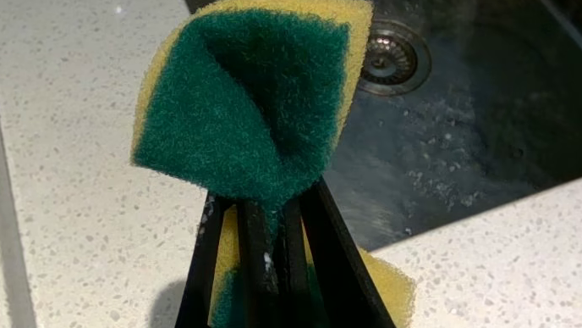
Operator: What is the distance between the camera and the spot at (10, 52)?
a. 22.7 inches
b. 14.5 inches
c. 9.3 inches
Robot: b.
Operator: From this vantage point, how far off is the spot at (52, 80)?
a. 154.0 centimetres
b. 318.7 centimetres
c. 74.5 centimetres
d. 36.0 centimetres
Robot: d.
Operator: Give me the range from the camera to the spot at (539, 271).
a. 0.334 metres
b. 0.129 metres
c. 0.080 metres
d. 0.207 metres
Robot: a.
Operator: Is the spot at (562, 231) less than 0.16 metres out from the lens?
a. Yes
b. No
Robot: b.
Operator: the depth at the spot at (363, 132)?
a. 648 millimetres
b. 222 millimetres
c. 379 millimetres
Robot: a.
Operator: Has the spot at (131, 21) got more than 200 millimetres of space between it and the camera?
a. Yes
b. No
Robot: a.
